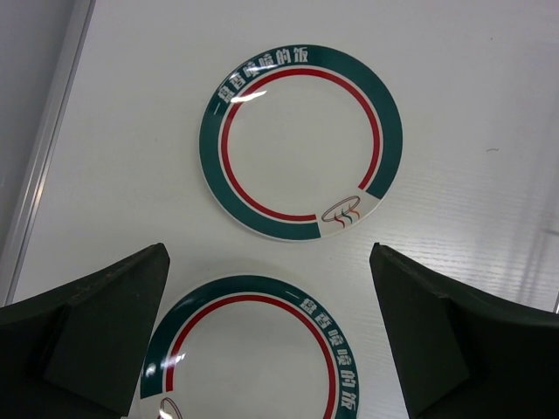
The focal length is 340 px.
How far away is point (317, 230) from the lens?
33.3cm

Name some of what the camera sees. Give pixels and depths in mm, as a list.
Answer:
- green-rimmed plate [253,358]: 319 mm

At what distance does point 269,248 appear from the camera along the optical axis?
33.8cm

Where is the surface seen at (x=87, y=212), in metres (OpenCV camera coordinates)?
(-0.208, 0.003, 0.363)

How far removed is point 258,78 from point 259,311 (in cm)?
23.5

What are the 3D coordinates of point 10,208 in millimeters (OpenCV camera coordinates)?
(-300, -2, 373)

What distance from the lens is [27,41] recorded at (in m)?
0.41

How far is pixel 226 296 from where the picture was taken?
0.33m

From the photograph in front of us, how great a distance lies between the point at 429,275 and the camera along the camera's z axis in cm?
10.4

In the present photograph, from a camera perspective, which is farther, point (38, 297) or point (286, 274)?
point (286, 274)

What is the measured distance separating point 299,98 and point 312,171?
8.0 centimetres

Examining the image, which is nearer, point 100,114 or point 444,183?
point 444,183

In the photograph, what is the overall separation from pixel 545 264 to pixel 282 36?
13.59 inches

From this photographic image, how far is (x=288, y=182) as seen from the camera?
344 mm

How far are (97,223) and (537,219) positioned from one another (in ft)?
1.43

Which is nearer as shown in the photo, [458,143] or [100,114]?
[458,143]

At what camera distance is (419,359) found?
0.10 meters

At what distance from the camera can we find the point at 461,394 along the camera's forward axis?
0.247 ft
